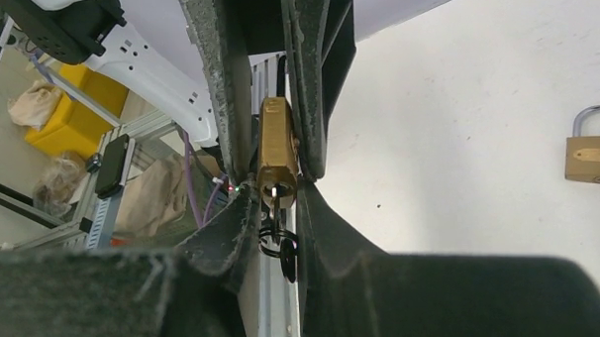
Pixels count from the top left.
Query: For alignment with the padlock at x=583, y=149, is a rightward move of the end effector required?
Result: Yes
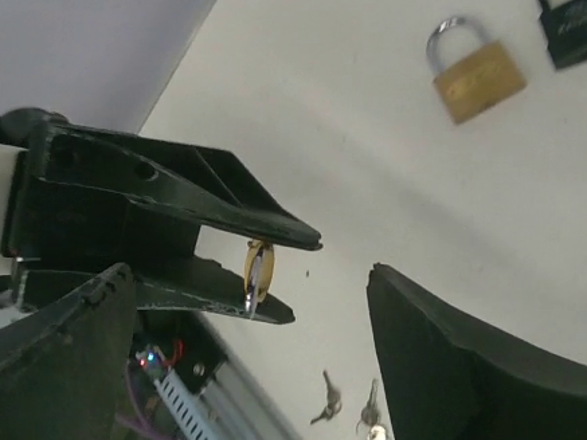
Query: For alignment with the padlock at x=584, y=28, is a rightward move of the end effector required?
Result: Yes
